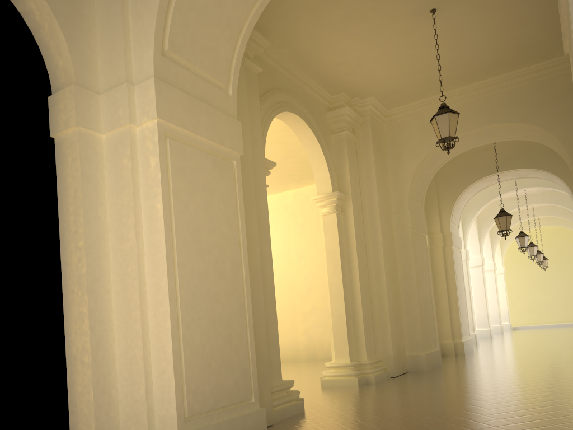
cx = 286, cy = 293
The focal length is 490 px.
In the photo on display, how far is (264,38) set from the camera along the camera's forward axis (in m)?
8.12

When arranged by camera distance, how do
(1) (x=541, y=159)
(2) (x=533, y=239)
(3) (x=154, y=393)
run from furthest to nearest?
(2) (x=533, y=239), (1) (x=541, y=159), (3) (x=154, y=393)

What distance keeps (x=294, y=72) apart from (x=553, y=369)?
324 inches

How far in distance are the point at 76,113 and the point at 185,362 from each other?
108 inches

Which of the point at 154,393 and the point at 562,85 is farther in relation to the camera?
the point at 562,85

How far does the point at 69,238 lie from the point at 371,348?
7.69 metres

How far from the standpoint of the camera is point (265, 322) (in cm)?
761

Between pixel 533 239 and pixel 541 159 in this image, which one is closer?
pixel 541 159

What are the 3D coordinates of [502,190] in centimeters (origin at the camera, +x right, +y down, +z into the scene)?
(887, -422, 2016)

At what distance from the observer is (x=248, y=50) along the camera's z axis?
8.06 meters

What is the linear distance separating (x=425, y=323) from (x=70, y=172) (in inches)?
378

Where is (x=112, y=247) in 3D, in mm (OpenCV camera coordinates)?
(-1817, -481, 5123)

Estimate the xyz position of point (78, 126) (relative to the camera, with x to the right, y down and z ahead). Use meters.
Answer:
(-2.10, -1.68, 4.95)

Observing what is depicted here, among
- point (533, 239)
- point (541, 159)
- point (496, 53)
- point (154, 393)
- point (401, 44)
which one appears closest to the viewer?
point (154, 393)

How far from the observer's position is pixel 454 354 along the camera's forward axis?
52.0ft

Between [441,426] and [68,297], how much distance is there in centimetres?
456

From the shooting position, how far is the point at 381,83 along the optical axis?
35.9ft

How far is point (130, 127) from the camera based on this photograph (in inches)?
199

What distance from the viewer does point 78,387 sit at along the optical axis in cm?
491

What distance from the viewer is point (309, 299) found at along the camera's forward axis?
1881 cm

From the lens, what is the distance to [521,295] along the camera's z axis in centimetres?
3504

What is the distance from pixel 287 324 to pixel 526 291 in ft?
76.0
